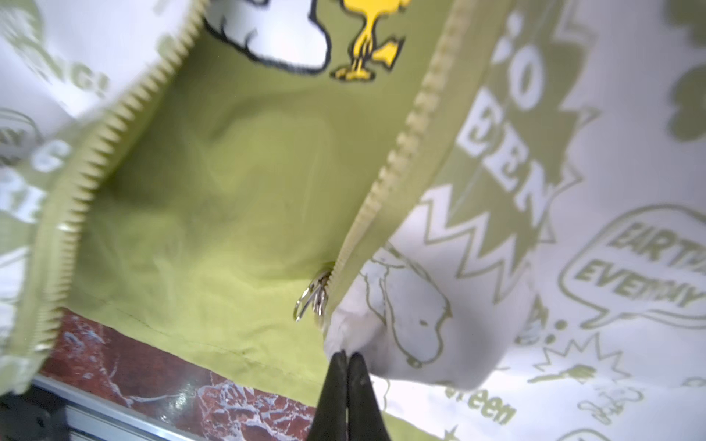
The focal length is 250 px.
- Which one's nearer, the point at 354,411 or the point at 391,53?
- the point at 354,411
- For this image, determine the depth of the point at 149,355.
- ~172 mm
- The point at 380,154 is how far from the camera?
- ~109 mm
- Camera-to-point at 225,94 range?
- ~110 mm
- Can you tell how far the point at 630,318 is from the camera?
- ~104 mm
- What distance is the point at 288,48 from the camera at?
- ~101 mm
